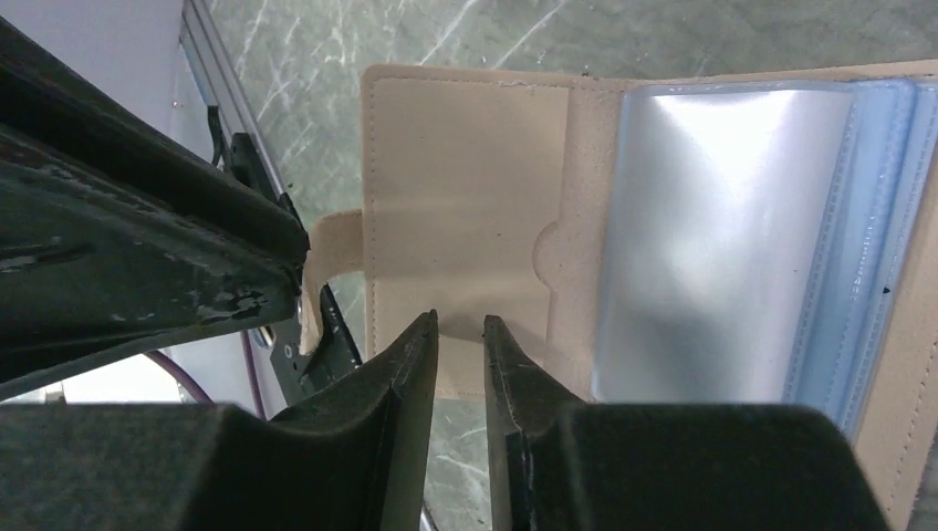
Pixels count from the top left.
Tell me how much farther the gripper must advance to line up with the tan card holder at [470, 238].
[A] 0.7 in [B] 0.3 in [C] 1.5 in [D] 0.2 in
[A]
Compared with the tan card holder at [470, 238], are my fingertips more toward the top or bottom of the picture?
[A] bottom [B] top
[A]
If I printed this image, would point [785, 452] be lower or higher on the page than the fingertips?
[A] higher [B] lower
[B]
